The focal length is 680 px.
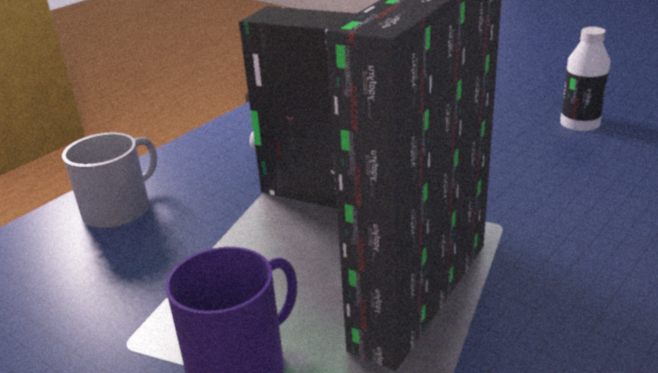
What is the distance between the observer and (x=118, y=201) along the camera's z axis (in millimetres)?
843

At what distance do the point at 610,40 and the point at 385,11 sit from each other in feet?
3.113

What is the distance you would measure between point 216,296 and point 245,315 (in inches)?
3.80

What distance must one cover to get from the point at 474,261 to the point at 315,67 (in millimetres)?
278

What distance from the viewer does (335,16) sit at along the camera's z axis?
30.69 inches

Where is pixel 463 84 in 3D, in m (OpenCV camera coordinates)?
(0.116, -0.088, 0.597)

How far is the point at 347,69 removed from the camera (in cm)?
49.1

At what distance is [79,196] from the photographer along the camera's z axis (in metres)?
0.842

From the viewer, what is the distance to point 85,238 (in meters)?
0.837

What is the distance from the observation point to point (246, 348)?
0.562 meters

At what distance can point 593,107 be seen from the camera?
984 millimetres

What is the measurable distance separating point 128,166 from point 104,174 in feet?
0.102

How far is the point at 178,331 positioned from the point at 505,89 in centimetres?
76.8

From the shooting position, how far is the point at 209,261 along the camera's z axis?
2.014ft

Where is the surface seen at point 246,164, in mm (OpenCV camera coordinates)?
(-119, -31, 977)

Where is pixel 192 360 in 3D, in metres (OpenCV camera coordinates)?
(-0.115, 0.146, 0.572)

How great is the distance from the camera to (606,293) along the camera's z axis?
2.276 ft
